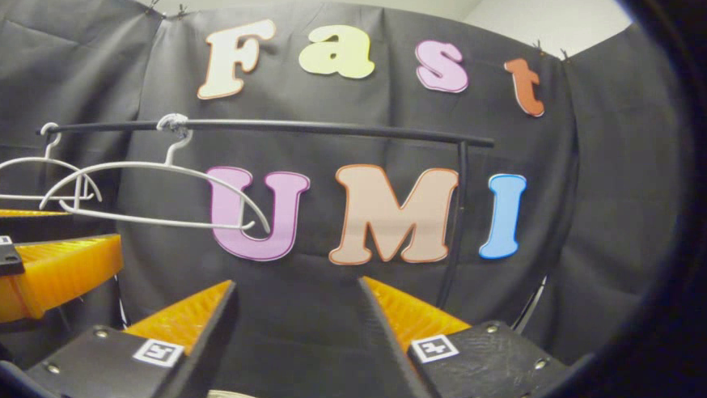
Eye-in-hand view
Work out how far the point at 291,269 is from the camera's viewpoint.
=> It's about 71.4 centimeters away.
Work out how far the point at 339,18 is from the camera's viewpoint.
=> It's about 72.0 centimeters away.
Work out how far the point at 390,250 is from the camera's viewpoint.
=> It's about 71.7 centimeters away.
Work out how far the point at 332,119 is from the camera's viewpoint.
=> It's about 70.7 centimeters away.
